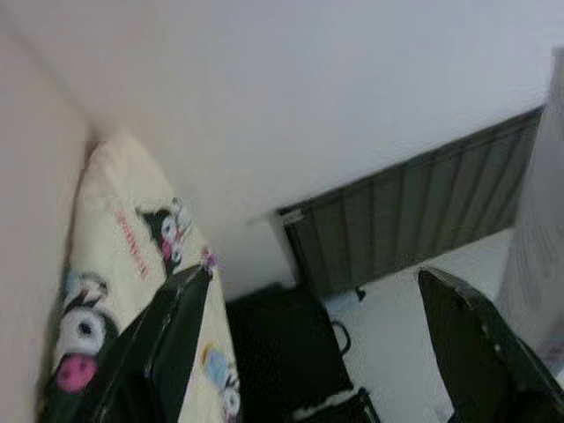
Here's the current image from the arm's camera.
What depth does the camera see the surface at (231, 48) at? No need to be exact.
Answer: 79 cm
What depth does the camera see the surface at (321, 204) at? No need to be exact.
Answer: 124 cm
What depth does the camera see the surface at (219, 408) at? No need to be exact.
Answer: 83 cm
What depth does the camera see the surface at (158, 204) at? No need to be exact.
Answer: 85 cm
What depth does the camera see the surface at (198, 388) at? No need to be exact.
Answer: 77 cm
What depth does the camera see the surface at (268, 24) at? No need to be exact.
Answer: 78 cm
